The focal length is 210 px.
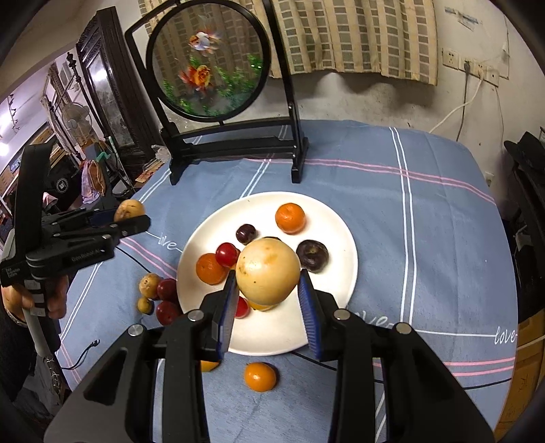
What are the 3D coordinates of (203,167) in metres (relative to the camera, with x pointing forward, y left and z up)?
(0.523, 0.174, 0.145)

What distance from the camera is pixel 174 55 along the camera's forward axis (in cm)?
30.4

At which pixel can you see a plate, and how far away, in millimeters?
[341, 235], 279 millimeters

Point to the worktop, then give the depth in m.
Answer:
(426, 218), 0.267 m

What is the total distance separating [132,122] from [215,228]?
142.1cm

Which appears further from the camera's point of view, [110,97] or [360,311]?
[110,97]

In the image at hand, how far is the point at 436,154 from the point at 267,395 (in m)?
0.549

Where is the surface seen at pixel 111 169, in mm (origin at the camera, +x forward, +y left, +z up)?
(1677, 1645, 548)

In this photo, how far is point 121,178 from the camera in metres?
1.716

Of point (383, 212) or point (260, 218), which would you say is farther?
point (260, 218)

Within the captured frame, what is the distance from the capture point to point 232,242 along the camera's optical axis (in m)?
0.336

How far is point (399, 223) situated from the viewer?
28.0cm

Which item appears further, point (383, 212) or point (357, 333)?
point (383, 212)

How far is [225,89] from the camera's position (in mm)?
362

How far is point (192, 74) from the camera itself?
34.2cm

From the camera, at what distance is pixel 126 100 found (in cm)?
103.0

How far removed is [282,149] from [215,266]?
297 mm

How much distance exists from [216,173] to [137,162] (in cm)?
143.2

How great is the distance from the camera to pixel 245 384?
197mm

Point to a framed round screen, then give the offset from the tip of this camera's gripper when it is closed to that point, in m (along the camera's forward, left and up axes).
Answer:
[208,65], offset (0.192, 0.125, 0.353)
